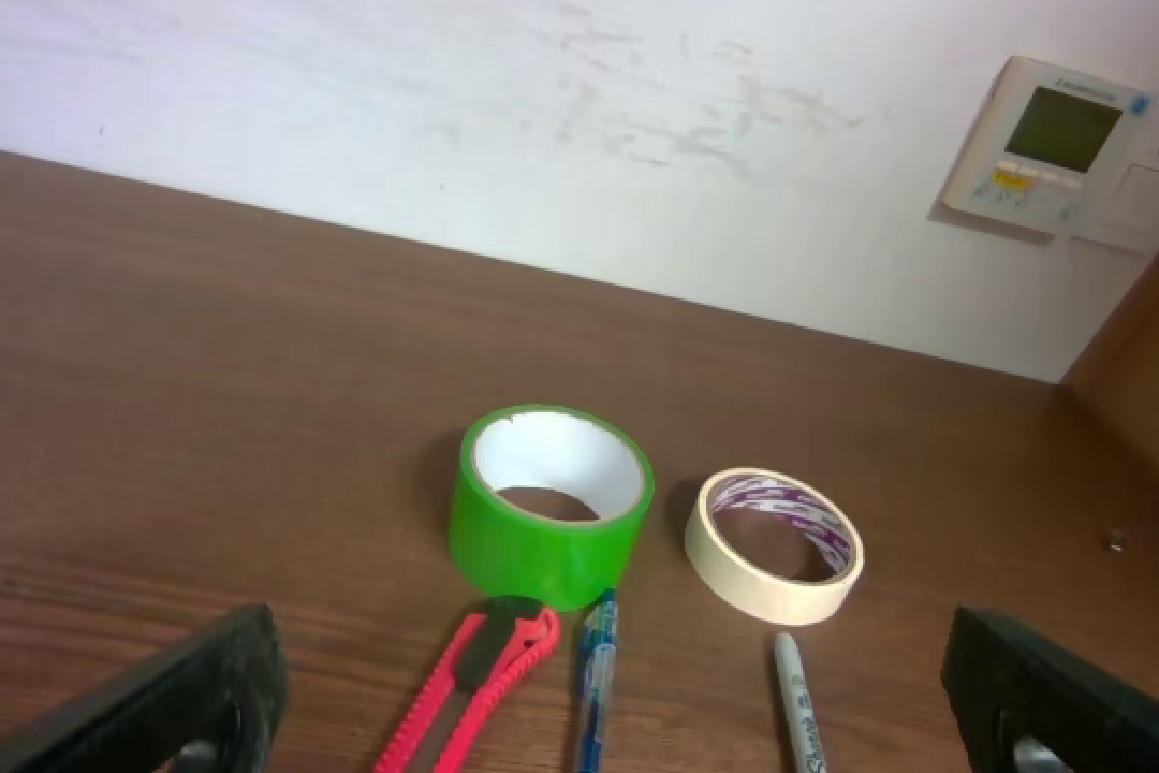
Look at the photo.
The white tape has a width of 8.5 cm.
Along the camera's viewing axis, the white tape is 33.1 cm out.
